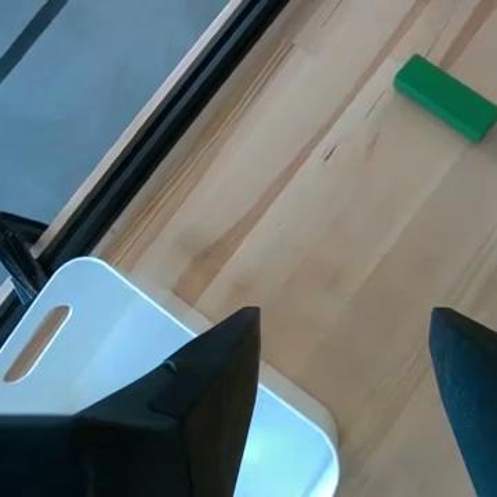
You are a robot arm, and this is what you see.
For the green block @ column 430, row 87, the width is 0.027 m.
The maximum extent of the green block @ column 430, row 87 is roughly 0.075 m.
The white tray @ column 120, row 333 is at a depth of 0.327 m.
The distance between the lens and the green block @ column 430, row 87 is 0.311 m.
